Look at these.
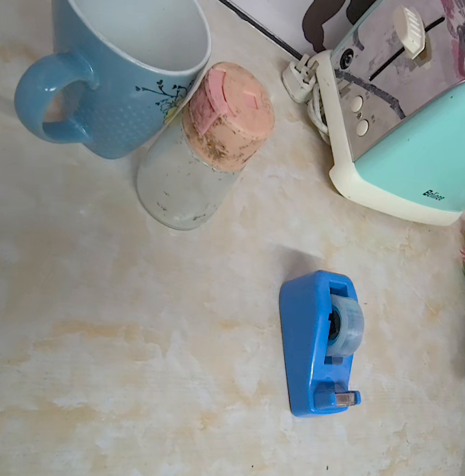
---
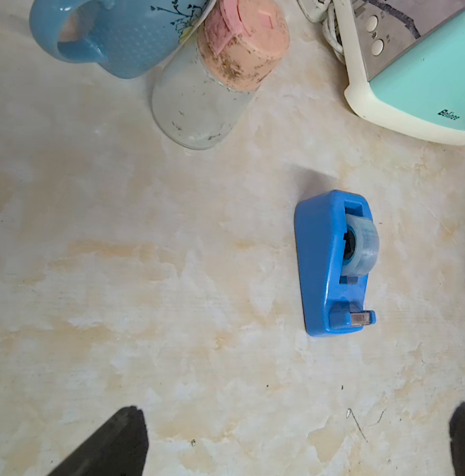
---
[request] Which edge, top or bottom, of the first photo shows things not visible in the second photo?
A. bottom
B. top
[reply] B. top
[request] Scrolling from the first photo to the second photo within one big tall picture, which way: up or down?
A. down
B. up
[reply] A. down
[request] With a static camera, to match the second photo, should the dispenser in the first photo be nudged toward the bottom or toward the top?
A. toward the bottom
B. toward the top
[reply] B. toward the top
